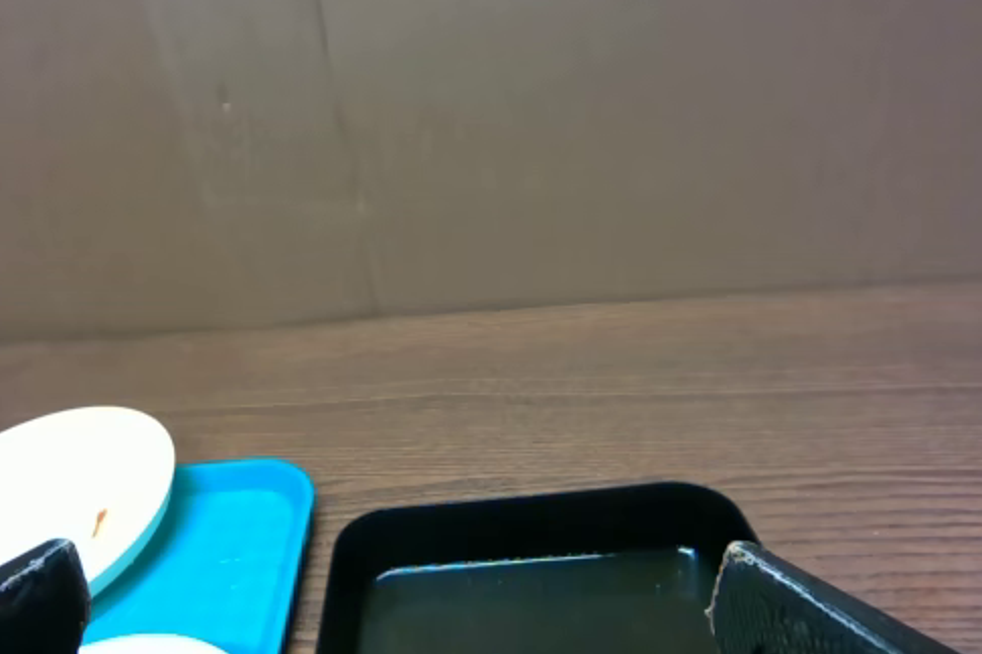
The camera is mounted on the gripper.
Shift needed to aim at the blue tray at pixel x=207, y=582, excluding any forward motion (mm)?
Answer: 105 to the left, 200 down
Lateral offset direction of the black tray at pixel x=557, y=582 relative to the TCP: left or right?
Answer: right
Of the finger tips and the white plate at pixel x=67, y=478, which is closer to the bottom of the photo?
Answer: the finger tips
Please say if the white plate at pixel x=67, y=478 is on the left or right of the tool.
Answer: left
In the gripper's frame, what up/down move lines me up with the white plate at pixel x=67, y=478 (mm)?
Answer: 199 down
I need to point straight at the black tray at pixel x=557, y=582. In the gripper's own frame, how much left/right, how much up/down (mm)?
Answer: 77 to the right, 171 down
